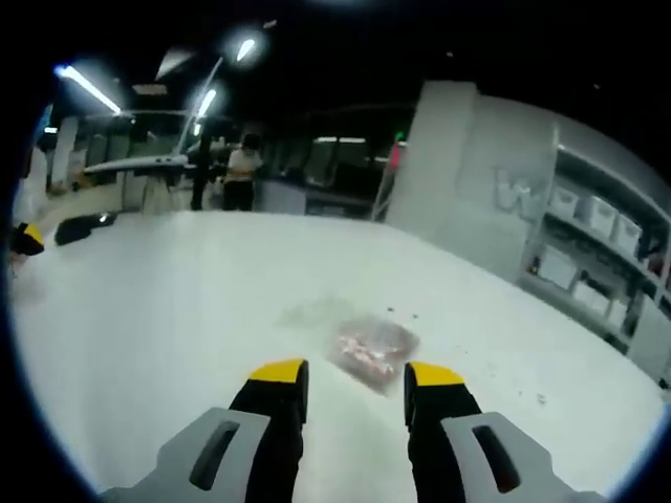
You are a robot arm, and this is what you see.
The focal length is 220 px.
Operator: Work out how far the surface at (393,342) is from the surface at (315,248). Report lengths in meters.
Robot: 0.274 meters
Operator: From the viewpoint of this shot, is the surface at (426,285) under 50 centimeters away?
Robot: yes
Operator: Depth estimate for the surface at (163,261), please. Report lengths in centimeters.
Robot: 22.1 centimeters
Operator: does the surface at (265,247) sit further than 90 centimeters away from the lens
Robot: no
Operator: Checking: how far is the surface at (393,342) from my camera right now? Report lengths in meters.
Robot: 0.203 meters
